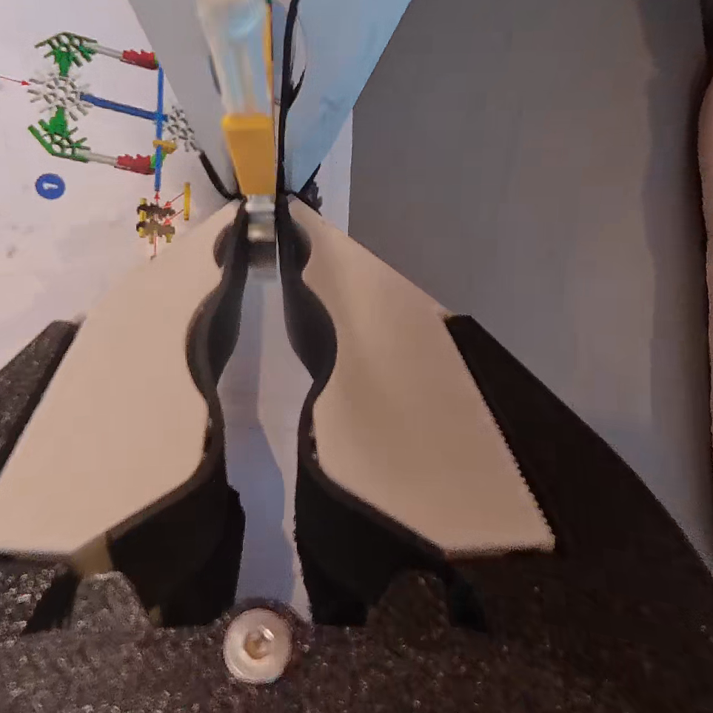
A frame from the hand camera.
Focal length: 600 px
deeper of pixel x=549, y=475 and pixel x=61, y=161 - Pixel x=61, y=161.
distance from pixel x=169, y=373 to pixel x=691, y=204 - 250 millimeters.
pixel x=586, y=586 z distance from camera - 69 millimeters.
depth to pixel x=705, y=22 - 301 millimeters.
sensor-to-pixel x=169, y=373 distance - 84 millimeters.
